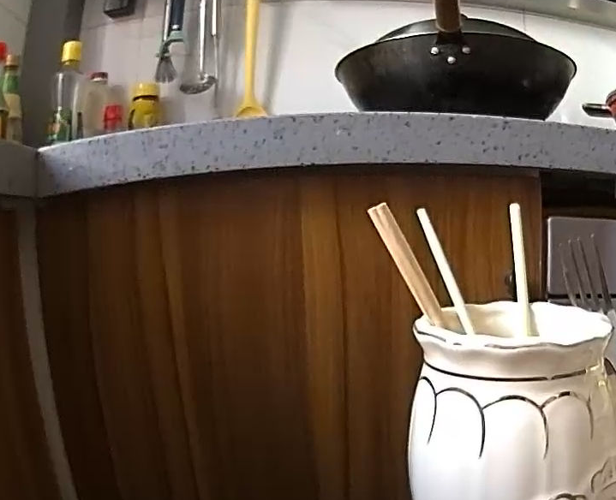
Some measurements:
distance between point (80,283) and point (195,7) (cm):
72.4
farther from lens, point (80,283) or point (195,7):
point (195,7)
lens-to-point (183,473) distance (cm):
45.4
depth to point (461,36) (cm):
59.8
